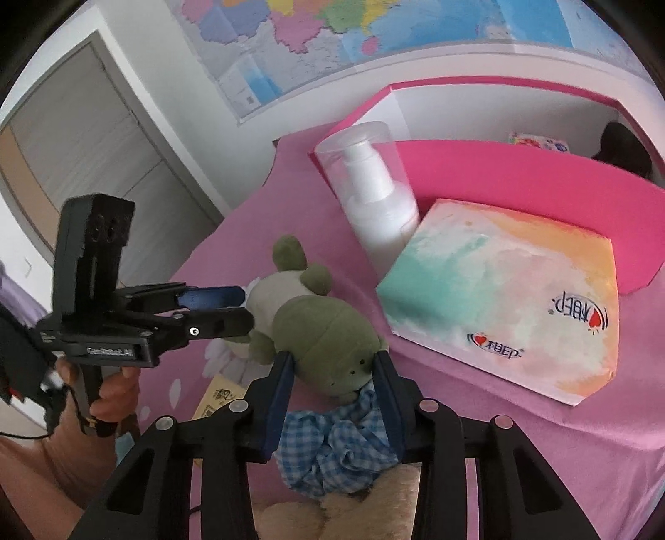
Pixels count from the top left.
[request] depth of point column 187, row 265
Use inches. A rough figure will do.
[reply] 16 in
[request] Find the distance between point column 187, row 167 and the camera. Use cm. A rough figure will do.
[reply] 108 cm
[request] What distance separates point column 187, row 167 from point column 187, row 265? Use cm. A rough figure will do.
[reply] 106 cm
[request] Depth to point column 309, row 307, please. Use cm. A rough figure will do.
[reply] 12 cm
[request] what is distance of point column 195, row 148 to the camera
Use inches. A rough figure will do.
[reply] 38 in
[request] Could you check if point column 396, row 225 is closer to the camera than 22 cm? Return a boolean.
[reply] true
